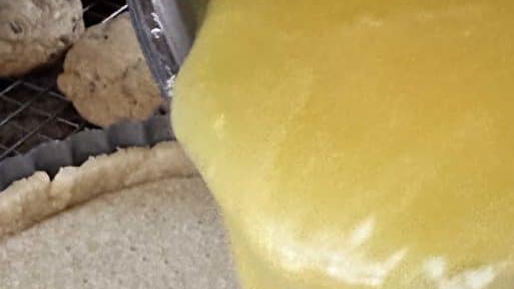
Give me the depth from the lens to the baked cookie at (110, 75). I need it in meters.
around 0.684 meters
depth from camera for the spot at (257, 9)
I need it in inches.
around 18.6 inches
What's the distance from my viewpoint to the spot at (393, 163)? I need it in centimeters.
around 45.2 centimeters
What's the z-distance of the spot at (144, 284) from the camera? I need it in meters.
around 0.596 meters
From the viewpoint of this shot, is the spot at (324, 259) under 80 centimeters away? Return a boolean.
true
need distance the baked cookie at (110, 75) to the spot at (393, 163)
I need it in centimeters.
around 26.6 centimeters
